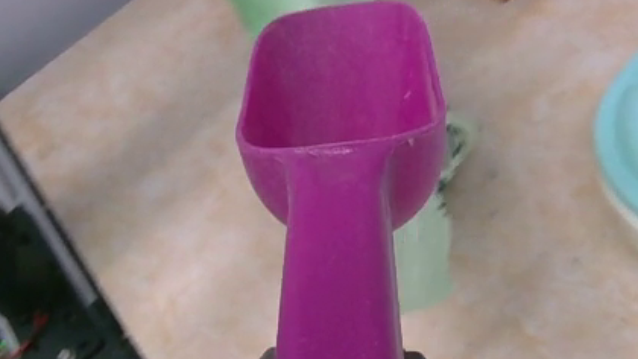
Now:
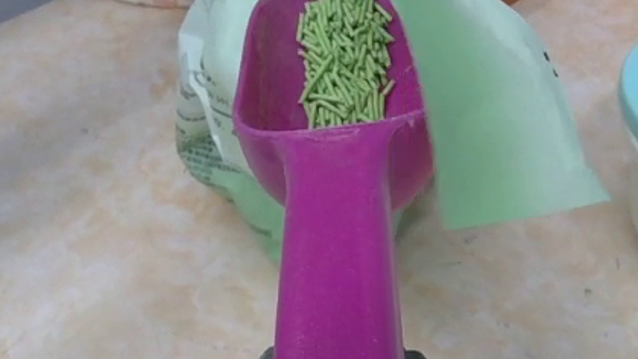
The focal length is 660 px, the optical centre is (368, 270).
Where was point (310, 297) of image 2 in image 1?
moved
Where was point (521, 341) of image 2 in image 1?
[520, 300]
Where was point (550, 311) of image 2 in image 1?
[544, 276]
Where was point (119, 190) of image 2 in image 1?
[235, 170]
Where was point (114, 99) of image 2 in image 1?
[224, 82]
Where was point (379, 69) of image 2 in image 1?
hidden
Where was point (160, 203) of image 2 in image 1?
hidden
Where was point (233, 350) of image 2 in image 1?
hidden
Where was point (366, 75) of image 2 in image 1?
hidden
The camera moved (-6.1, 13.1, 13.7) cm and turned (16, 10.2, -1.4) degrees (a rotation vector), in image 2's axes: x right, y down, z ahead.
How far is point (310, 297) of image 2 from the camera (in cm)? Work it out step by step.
In image 1: it moved, so can't triangulate
Depth by eye ≈ 12.0 cm
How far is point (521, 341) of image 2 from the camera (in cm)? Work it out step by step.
In image 1: (520, 300)
Lens distortion: small
Corrected for the turn = (520, 300) rotated by (-16, -10.2, 1.4) degrees = (401, 492)
Parallax in y = 492 - 341 = 151 px
Pixels from centre = 492 - 270 = 222 px
Depth = (focal length · move down - pixels from centre · move ahead) / parallax = (660 · 13.1 - 222 · 13.7) / 151 = (8646 - 3041.4) / 151 = 5604.6 / 151 = 37.1 cm
